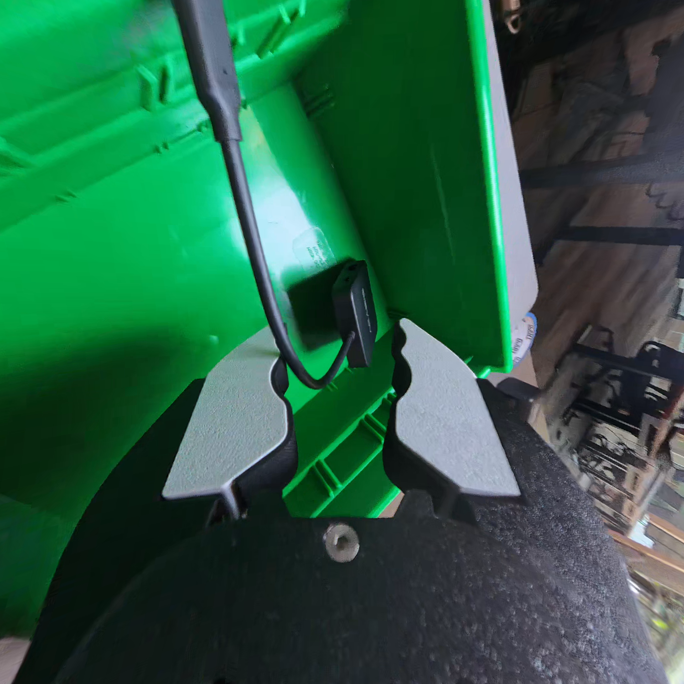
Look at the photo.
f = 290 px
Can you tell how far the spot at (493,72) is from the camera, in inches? It's 9 inches away.
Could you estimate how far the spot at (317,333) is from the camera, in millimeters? Somewhere near 223 millimeters.
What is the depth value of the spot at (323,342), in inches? Approximately 9 inches.
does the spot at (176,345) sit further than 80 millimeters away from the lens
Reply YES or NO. YES.
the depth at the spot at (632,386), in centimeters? The spot at (632,386) sits about 265 centimeters away.
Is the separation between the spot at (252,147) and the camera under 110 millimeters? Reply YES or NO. NO.
